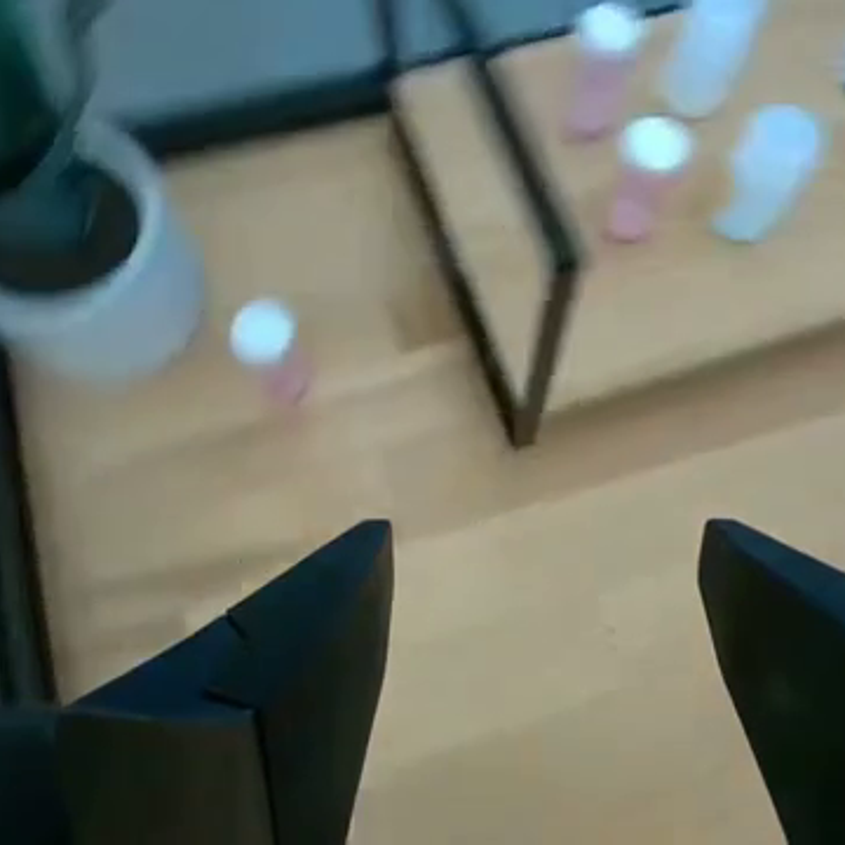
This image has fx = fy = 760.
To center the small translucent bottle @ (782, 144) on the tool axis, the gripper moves 12.0cm right and 6.0cm up.
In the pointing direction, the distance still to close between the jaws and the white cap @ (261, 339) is 22.6cm.
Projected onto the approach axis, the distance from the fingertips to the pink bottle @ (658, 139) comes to 24.3cm.
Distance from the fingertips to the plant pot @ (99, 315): 28.4cm.
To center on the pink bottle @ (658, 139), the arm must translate right.
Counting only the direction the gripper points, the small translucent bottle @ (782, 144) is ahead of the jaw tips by 24.6cm.
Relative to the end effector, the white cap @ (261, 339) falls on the left.
